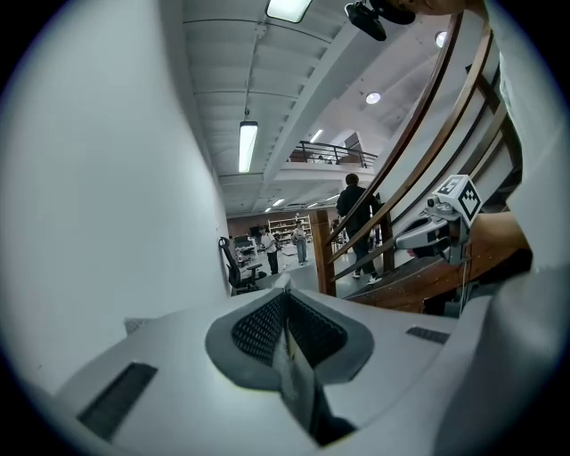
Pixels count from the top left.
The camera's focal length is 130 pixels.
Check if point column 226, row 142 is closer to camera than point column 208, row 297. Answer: No
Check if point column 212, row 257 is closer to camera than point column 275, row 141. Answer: Yes
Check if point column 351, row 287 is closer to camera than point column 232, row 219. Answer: Yes
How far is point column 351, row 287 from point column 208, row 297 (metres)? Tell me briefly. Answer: About 2.10 meters apart.
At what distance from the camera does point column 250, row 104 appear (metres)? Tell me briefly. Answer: Around 1.20 meters.
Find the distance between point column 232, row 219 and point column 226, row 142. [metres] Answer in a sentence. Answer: The distance is about 4.10 meters.
